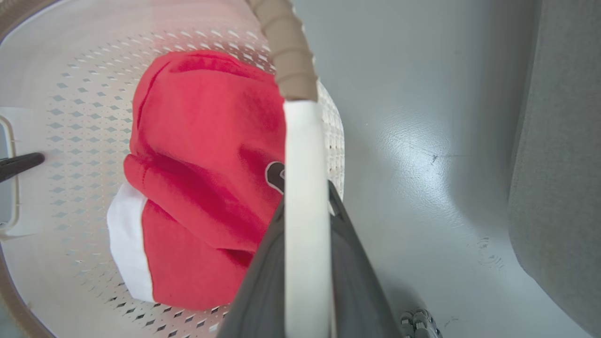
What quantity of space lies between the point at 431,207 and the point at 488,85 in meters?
0.18

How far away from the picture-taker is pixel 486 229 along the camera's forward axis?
316 mm

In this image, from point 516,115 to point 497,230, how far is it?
0.16m

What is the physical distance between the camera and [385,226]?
36.2 cm

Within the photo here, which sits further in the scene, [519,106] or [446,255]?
[446,255]

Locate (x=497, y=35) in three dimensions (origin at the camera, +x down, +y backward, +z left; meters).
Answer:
(-0.176, -0.289, -0.261)

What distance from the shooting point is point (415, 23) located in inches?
12.61

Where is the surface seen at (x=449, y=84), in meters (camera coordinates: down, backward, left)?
(-0.118, -0.315, -0.209)

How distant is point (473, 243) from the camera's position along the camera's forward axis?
1.061 feet

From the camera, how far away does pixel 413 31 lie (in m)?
0.32

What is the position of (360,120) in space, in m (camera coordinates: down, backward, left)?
(-0.076, -0.357, -0.095)

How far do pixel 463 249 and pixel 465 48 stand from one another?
28.2cm

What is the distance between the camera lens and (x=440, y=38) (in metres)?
0.31

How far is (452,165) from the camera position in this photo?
0.32 m

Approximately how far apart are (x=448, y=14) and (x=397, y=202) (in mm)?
273

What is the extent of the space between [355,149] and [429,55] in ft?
0.55

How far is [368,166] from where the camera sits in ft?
1.19

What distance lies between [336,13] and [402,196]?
302mm

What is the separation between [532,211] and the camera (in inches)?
7.99

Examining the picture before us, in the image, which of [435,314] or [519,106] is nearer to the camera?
[519,106]
